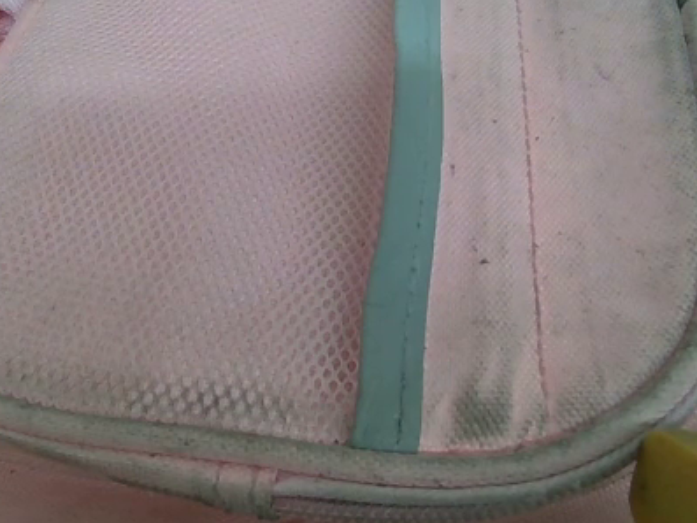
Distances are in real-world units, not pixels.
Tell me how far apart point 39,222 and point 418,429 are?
74mm

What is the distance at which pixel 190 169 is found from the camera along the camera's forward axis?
0.13 meters

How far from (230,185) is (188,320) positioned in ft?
0.10

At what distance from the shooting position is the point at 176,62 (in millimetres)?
144

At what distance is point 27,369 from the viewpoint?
0.10 metres

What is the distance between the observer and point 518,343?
111 mm

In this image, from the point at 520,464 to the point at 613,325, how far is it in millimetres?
29

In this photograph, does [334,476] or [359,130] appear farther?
[359,130]

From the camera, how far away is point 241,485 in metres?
0.10

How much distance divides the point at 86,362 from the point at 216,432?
0.079 ft

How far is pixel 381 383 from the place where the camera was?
0.10 meters

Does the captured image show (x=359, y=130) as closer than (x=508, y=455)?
No

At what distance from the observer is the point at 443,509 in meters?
0.10

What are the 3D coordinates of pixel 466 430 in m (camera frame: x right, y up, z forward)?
(0.017, -0.024, 0.103)

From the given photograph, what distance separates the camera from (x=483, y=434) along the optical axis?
0.337 ft

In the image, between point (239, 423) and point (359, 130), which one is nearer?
point (239, 423)

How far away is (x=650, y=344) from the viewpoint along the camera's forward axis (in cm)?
11.3

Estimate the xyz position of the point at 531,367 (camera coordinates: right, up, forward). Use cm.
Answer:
(2.8, -1.6, 10.9)

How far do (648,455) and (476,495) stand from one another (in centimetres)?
2.3

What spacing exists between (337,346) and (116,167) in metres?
0.06

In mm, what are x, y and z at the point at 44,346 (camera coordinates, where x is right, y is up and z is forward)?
(-48, -14, 106)
